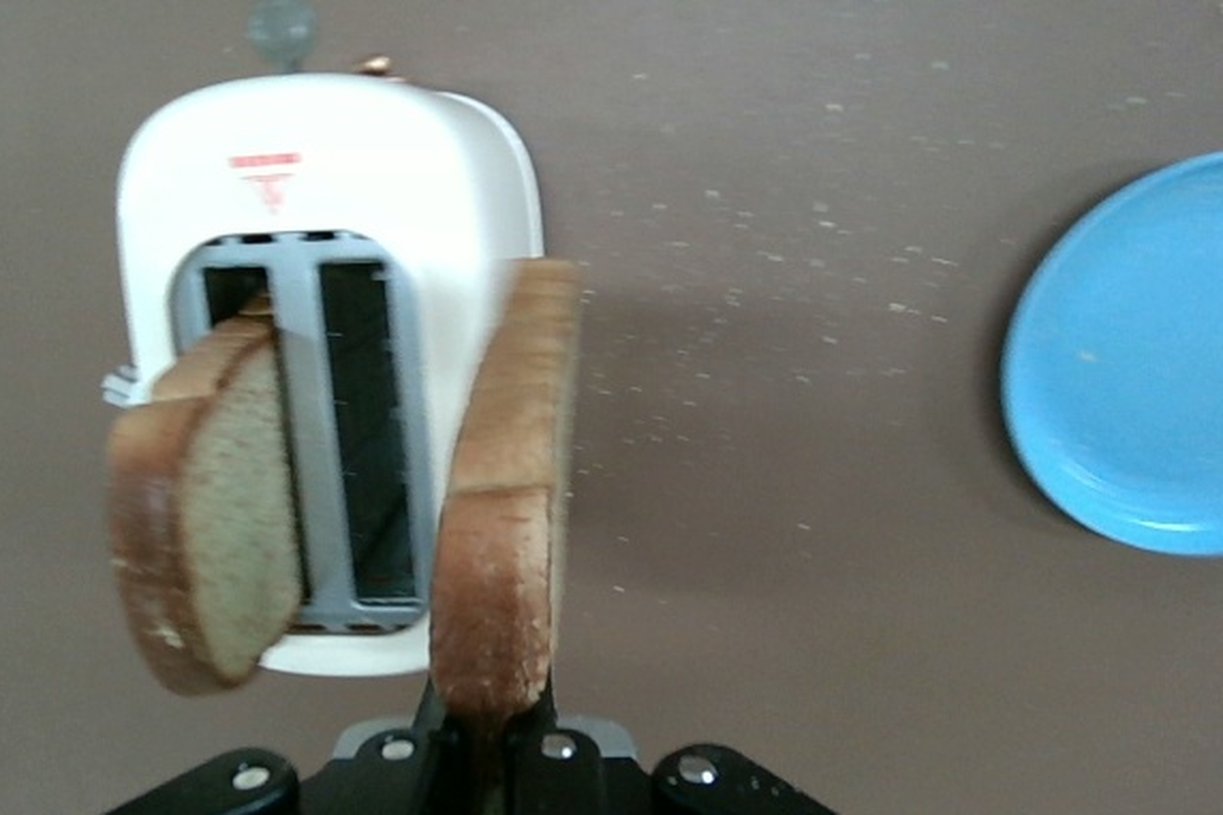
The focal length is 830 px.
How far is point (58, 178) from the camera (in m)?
0.441
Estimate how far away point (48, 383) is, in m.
0.472
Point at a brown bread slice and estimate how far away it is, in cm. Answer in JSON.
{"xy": [507, 493], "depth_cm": 13.5}
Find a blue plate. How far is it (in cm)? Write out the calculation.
Position in the image: (1127, 364)
Edges: (1110, 195), (1110, 537)
Size in pixels = 537 − 195 = 342 px
Physical size ≈ 17.2 cm
Depth = focal length × physical size ÷ size in pixels = 830 × 17.2 ÷ 342 = 41.7 cm
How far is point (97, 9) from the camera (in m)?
0.418
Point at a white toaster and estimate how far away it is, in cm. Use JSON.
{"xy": [328, 170], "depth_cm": 26.6}
